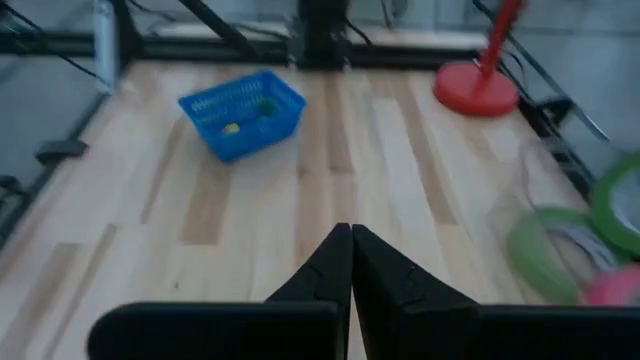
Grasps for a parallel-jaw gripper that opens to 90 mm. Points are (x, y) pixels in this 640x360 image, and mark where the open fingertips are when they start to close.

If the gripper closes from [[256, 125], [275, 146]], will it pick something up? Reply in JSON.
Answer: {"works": true}

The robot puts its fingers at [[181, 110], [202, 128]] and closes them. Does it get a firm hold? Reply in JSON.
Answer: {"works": false, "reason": "off_balance"}

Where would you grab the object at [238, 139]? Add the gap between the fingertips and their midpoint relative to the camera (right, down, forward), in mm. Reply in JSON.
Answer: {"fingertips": [[190, 143], [213, 131]], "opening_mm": 38, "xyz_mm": [-172, -65, 461]}

